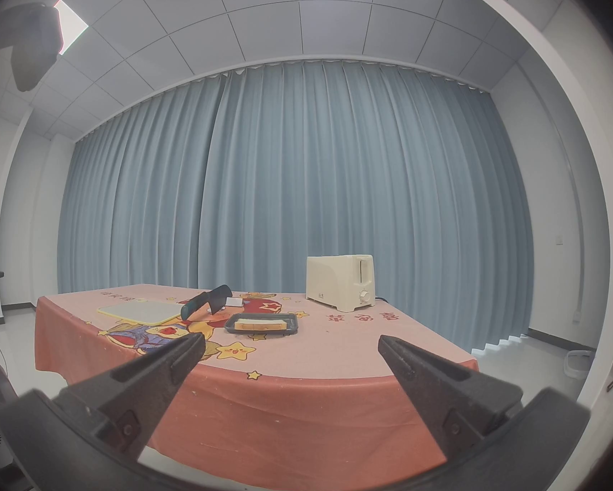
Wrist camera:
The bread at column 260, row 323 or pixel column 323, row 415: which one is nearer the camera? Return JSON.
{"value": "pixel column 323, row 415"}

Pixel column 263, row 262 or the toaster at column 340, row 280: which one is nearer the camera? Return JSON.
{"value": "toaster at column 340, row 280"}

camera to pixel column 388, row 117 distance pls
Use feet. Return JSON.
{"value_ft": 4.4}

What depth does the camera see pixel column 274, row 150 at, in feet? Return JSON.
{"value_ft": 4.4}

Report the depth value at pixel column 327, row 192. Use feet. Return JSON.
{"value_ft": 4.3}

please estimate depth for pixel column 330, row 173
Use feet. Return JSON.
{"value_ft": 4.3}

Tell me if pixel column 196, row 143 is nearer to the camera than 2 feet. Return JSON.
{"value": false}

